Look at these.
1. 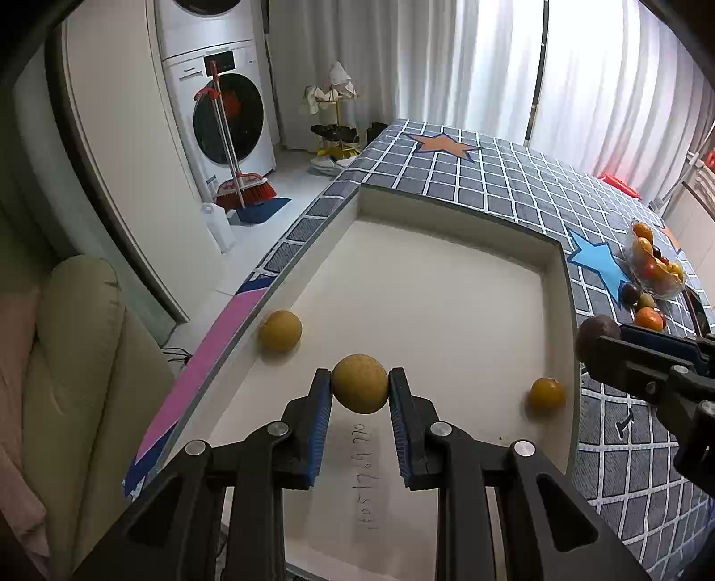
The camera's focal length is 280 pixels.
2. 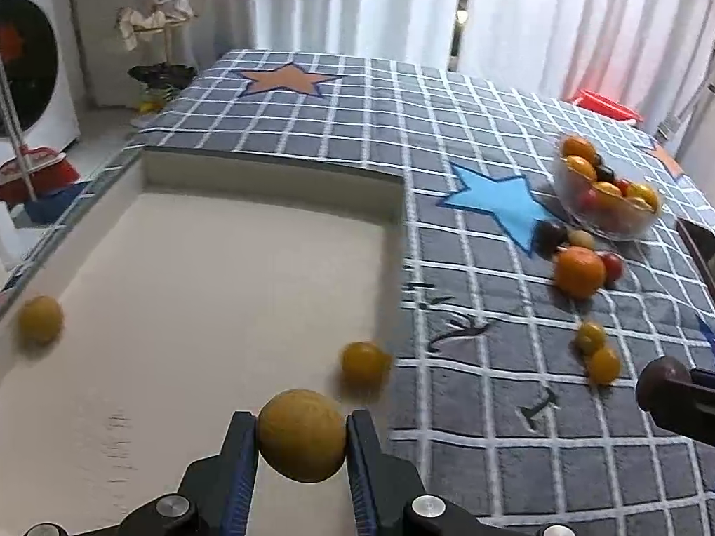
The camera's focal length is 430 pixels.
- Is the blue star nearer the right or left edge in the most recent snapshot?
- right
